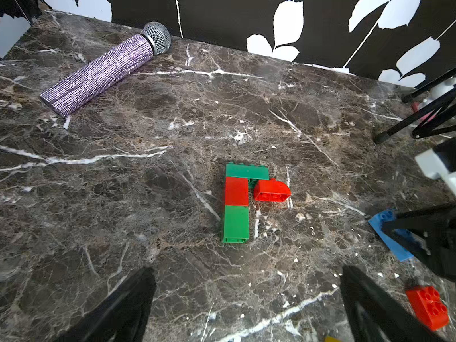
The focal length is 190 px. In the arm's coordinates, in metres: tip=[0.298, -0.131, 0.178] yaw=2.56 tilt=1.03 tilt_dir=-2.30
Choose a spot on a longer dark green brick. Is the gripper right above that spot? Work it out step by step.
Longer dark green brick: at (246, 171)
Going straight down, the gripper lands at: (214, 284)
Offset right in the image: about 0.033 m
Offset up in the image: about 0.132 m
Image right, in the arm's axes = (cos(yaw), sin(yaw)) = (cos(2.56), sin(2.56)) = (-0.836, 0.549)
Image up, in the arm's axes = (-sin(yaw), cos(yaw)) = (-0.549, -0.836)
Move = offset right * image right + offset up * image up = 0.033 * (-0.836, 0.549) + 0.132 * (-0.549, -0.836) = (-0.100, -0.092) m
Target = tip + move = (0.298, -0.131) + (-0.100, -0.092) = (0.198, -0.223) m
Length of the move = sqrt((-0.100)^2 + (-0.092)^2) = 0.136 m
Lined up (within 0.02 m)? 0.136 >= 0.02, so no
